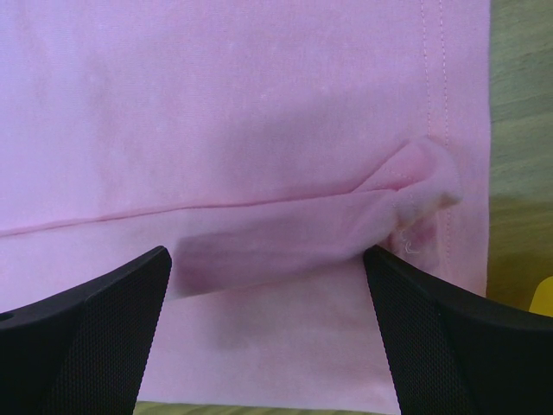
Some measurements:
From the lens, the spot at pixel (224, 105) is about 151 mm away.
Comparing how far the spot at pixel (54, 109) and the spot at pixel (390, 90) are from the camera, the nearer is the spot at pixel (390, 90).
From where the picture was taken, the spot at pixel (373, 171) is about 143 mm away.
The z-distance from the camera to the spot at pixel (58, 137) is 174 mm.
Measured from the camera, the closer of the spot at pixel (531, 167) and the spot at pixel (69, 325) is the spot at pixel (69, 325).
